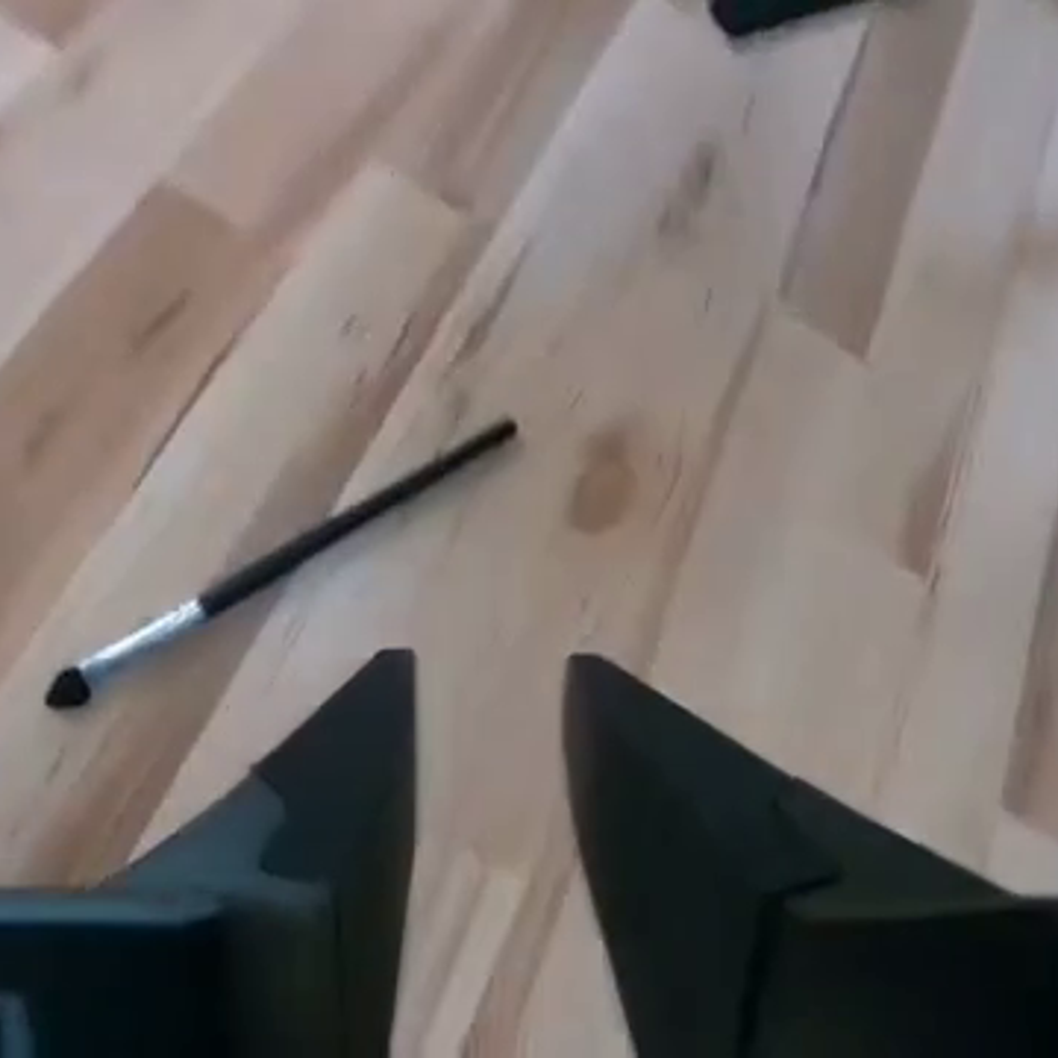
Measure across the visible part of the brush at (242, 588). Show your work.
Physical size ≈ 14.2 cm
Opposite edges: (45, 703), (515, 430)
Size in pixels = √((515 − 45)² + (703 − 430)²) = 544 px
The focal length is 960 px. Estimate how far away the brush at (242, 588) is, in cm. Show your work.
Depth = focal length × physical size ÷ size in pixels = 960 × 14.2 ÷ 544 = 25.1 cm
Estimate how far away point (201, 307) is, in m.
0.255
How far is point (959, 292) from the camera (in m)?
0.357
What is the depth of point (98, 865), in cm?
20.6
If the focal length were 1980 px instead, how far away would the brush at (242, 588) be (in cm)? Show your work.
Depth = focal length × physical size ÷ size in pixels = 1980 × 14.2 ÷ 544 = 51.7 cm
